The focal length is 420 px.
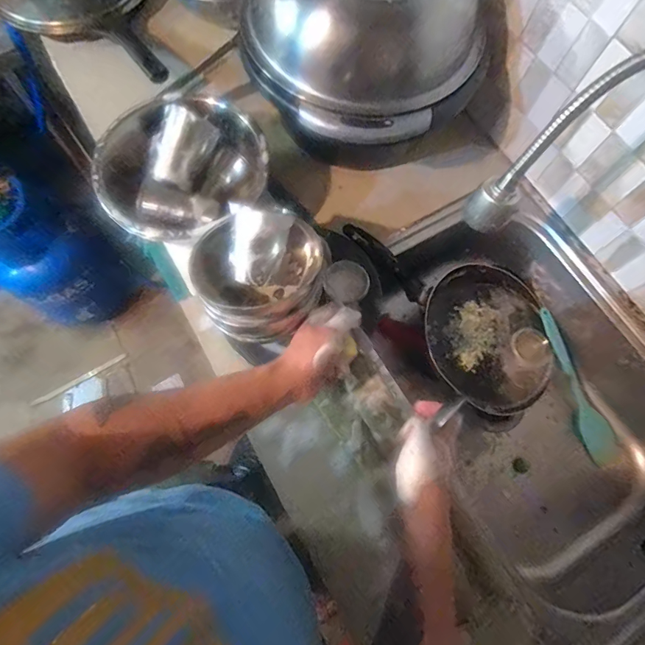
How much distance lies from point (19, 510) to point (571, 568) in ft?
2.29

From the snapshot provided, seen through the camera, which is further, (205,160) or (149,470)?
(205,160)

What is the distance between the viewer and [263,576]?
416 mm

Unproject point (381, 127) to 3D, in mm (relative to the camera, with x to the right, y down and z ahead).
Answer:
(76, -251, 533)

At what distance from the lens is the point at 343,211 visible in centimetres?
68.0

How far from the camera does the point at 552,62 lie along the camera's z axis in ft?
1.84

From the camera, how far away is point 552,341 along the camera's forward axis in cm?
73.8

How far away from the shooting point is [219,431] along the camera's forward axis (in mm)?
414

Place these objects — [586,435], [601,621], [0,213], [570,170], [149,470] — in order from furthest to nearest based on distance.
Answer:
[0,213] > [586,435] > [570,170] > [601,621] > [149,470]

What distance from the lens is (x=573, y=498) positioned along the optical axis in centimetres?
67.1

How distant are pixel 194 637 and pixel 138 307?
1348mm

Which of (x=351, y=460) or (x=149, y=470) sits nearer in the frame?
(x=149, y=470)

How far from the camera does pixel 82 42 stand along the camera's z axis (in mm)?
772

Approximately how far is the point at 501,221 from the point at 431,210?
0.22 meters

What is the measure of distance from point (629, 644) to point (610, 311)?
0.44 metres

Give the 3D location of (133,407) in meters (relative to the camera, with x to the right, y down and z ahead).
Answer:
(-0.171, 0.077, 0.377)

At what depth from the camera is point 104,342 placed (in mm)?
1468

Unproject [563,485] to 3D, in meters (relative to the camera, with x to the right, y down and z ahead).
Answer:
(0.398, 0.269, 0.687)

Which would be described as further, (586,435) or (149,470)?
(586,435)

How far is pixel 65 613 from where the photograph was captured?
0.22 meters

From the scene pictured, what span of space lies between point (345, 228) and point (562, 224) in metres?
0.35

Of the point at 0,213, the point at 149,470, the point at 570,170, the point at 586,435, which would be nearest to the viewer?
the point at 149,470

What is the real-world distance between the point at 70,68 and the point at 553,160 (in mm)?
889
